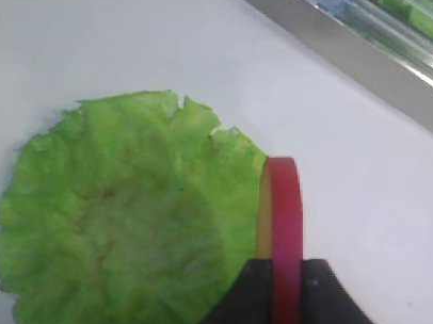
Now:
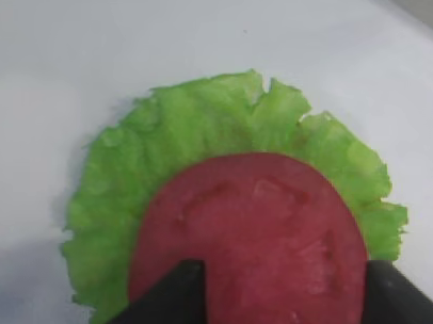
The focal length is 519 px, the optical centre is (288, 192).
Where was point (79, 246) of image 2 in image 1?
[6, 239]
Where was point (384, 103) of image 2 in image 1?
[288, 123]
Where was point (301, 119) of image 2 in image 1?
[212, 133]
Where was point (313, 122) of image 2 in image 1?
[222, 135]
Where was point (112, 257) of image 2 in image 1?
[37, 249]
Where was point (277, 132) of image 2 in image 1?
[191, 143]
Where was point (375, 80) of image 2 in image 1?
[281, 102]
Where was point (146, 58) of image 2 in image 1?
[76, 74]
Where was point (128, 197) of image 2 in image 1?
[54, 196]
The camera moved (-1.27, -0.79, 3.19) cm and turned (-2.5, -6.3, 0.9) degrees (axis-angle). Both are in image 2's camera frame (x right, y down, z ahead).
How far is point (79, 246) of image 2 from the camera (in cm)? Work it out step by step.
Match in image 1: (6, 239)
Lens distortion: small
Without the rotation = (6, 239) rotated by (2.5, 6.3, -0.9) degrees = (77, 218)
Disparity in y = 218 - 246 = -28 px
Pixels from centre = 218 - 192 = 26 px
Depth = (focal length * move down - pixels from centre * move ahead) / disparity = (519 * (-0.79) - 26 * 3.19) / (-28) = (-410.01 - 82.94) / (-28) = -492.95 / (-28) = 17.6 cm
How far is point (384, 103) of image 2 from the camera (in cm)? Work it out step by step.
Match in image 1: (288, 123)
Lens distortion: small
Without the rotation = (288, 123) rotated by (2.5, 6.3, -0.9) degrees = (344, 99)
Disparity in x = 344 - 384 = -40 px
Pixels from centre = 344 - 288 = 56 px
Depth = (focal length * move right - pixels from centre * move ahead) / disparity = (519 * (-1.27) - 56 * 3.19) / (-40) = (-659.13 - 178.64) / (-40) = -837.77 / (-40) = 20.9 cm
